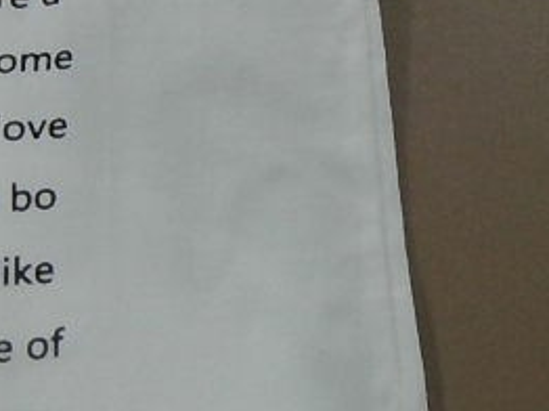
In the real scene, the point at (x=499, y=7) and the point at (x=107, y=93) are separated by 0.125m, point to point.
The point at (x=300, y=265) lies at roughly 0.288m from the camera.
A string stretched from the point at (x=248, y=198) to the point at (x=212, y=271) would measure 0.024m.
